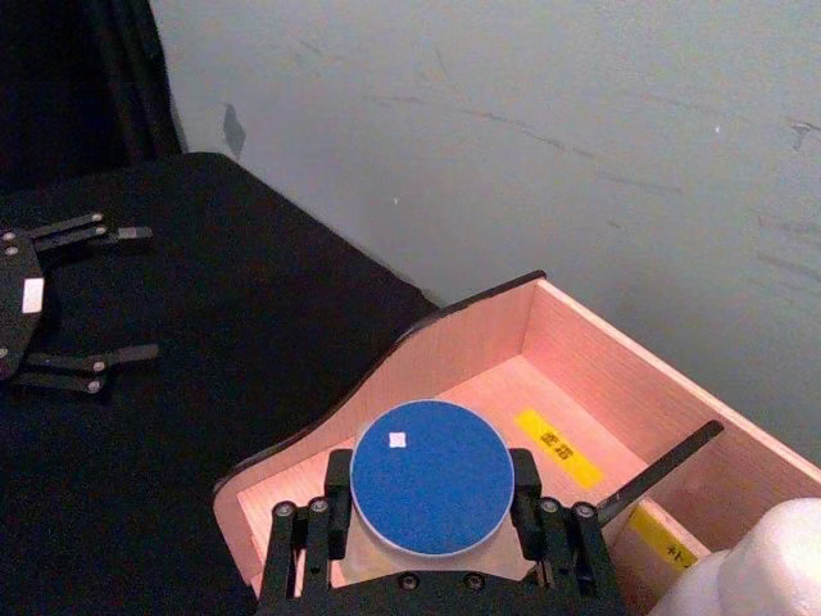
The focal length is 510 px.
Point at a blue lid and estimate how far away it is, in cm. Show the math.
Position in the image: (431, 467)
Edges: (350, 478), (512, 478)
Size in pixels = 512 - 350 = 162 px
Physical size ≈ 4.5 cm
Depth = focal length × physical size / size in pixels = 510 × 4.5 / 162 = 14.2 cm
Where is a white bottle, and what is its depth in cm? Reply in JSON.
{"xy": [767, 576], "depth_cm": 10.1}
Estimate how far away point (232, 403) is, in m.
0.37
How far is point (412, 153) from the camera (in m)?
0.41
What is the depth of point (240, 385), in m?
0.39
